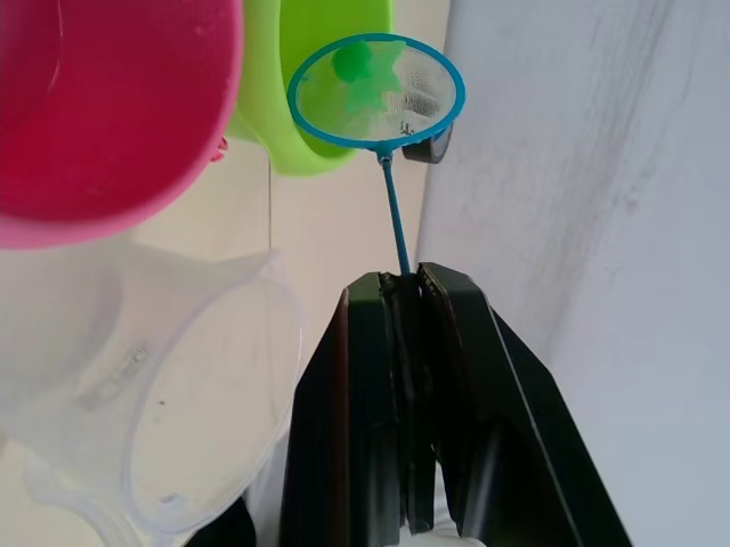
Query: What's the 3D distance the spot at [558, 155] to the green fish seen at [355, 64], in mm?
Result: 506 mm
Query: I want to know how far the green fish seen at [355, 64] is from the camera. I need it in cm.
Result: 18.0 cm
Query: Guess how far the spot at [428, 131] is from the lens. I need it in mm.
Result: 173 mm
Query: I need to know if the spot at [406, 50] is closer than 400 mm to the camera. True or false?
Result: True
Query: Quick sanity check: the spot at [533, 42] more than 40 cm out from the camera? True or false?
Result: True
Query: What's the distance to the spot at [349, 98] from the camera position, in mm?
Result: 173 mm
